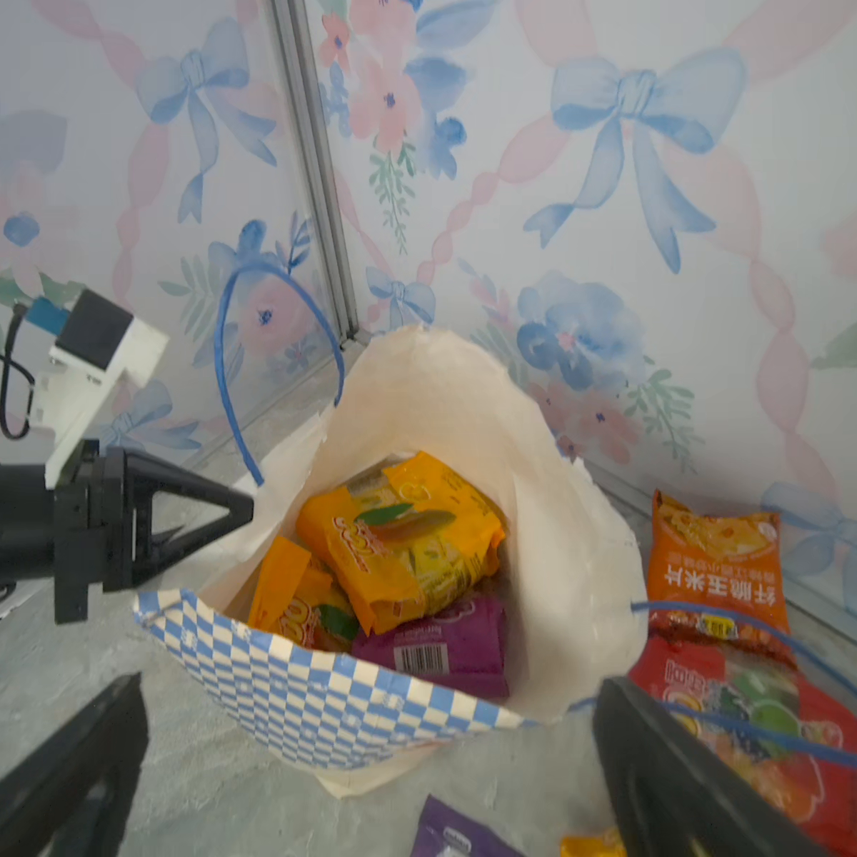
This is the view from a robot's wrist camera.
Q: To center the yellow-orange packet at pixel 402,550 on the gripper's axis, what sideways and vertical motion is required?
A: right by 0.018 meters, down by 0.203 meters
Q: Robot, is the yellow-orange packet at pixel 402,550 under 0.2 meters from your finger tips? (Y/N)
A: N
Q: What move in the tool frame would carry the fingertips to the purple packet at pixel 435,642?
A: right by 0.047 meters, down by 0.256 meters, forward by 0.236 meters
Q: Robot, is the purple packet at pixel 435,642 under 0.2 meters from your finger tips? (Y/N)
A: N
